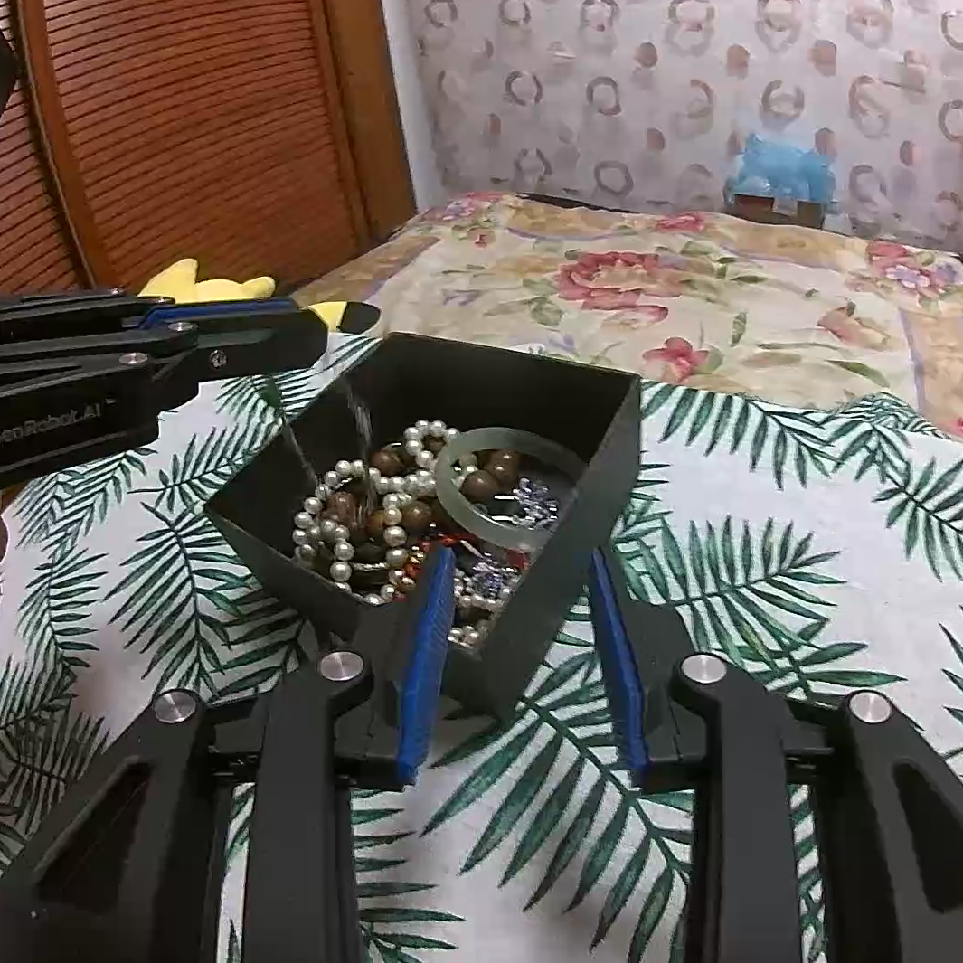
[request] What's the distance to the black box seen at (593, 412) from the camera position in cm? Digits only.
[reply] 23.0
